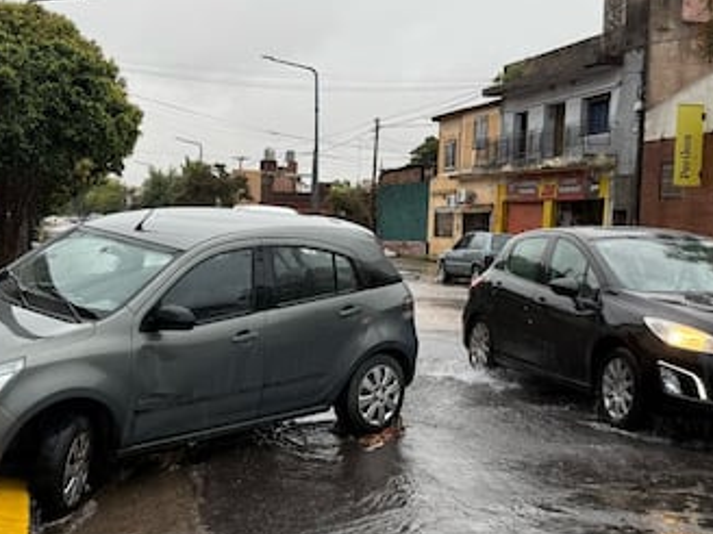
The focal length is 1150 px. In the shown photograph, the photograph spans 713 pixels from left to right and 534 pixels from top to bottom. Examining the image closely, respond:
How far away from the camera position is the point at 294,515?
5976 millimetres

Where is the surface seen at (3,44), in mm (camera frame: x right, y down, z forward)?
(-8065, -5081, 25749)

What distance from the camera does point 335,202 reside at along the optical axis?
69.0 m

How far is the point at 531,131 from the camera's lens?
42661mm

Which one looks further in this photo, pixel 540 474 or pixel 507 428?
pixel 507 428

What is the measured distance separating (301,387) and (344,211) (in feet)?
195

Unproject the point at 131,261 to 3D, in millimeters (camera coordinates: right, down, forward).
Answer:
(-1375, -32, 6913)

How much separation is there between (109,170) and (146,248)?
72.7ft

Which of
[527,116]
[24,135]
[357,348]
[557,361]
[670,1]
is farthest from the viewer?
[527,116]

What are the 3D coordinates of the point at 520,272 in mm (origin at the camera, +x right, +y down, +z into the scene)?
(1473, 53, 10484)

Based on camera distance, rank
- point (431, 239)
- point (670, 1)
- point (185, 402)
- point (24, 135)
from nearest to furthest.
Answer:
point (185, 402), point (24, 135), point (670, 1), point (431, 239)

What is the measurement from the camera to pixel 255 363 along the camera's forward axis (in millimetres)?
6976

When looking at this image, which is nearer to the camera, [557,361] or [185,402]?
[185,402]

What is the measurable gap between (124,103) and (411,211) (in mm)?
31275

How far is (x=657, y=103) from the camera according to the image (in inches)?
1319

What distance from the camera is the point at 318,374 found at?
295 inches

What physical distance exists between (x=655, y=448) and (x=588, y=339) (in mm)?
1270

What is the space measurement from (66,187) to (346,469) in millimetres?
23768

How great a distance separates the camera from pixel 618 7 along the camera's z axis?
36.4 m

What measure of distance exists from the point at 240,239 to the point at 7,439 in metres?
2.09

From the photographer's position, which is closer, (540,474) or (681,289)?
(540,474)

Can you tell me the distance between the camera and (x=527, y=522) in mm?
5909

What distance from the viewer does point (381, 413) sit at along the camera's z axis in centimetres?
804
